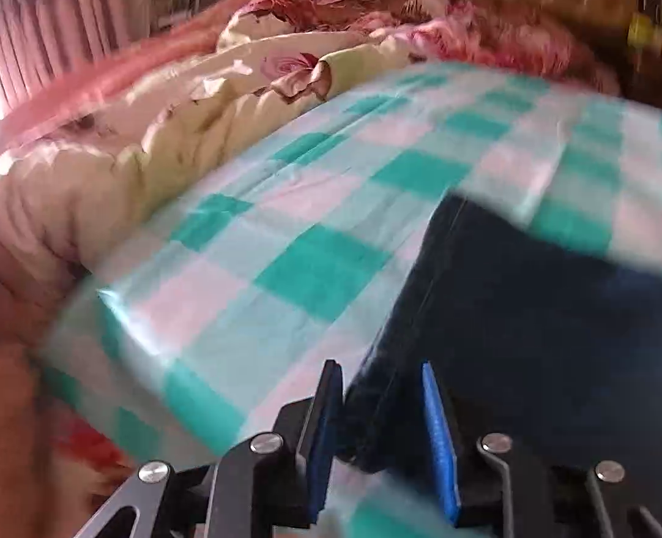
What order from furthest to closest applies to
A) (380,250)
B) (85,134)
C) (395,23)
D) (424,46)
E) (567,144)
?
(395,23) → (424,46) → (85,134) → (567,144) → (380,250)

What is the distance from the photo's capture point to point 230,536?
0.164 ft

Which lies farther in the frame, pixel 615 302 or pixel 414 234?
pixel 414 234

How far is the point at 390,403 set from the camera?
0.14m

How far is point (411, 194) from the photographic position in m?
0.26

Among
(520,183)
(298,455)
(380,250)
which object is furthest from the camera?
(520,183)

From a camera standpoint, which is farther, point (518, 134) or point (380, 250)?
point (518, 134)

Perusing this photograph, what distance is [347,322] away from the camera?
0.19 meters

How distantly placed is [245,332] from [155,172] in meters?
0.26

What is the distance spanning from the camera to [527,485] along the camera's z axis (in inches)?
2.19

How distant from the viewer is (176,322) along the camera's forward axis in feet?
0.69

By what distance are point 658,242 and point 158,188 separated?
1.486 ft

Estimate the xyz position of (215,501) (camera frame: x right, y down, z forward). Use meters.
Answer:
(-0.023, 0.042, 0.058)

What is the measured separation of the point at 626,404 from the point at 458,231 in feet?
0.41

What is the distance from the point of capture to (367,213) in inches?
9.94

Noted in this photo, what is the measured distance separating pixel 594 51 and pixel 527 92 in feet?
3.23

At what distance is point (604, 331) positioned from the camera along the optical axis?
5.95 inches

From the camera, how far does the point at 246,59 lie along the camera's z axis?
0.56m

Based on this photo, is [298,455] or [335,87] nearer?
[298,455]

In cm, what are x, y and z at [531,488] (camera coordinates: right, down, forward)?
(3.6, 4.1, 5.5)

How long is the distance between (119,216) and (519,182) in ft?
1.19

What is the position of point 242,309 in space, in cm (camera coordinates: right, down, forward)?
(-5.0, 2.2, 20.9)

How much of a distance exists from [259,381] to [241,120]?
358 millimetres
